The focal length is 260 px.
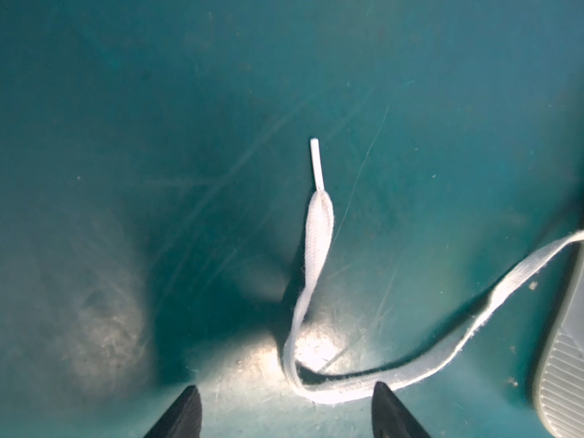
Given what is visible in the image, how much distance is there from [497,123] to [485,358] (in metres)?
0.121

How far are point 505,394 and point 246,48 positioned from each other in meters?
0.229

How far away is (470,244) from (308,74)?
0.362 ft

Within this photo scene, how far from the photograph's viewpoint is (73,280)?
0.268 ft

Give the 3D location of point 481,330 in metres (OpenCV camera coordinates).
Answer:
(0.107, 0.059, 0.146)

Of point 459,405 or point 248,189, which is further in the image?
point 459,405

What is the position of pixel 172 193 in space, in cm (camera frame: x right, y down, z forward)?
(-4.1, -0.8, 8.8)

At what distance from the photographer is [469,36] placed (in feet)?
0.388

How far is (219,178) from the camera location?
9.3cm

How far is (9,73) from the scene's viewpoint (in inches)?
2.86

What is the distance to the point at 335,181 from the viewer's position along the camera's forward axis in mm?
107

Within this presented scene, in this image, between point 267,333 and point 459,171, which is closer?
point 267,333

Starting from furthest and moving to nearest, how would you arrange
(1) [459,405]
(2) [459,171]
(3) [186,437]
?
(1) [459,405] > (2) [459,171] > (3) [186,437]

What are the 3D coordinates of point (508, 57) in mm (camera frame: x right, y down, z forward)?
(97, -67, 126)

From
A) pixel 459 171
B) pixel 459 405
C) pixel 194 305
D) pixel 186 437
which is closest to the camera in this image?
pixel 186 437

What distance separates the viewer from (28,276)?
7.8 centimetres

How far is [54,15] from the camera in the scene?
7.5cm

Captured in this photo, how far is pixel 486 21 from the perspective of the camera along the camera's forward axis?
120mm

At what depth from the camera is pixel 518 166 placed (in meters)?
0.138

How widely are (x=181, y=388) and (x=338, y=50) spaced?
0.438 ft

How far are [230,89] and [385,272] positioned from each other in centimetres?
9.5

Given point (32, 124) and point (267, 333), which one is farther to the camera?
point (267, 333)

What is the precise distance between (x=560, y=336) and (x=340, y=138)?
6.92 inches
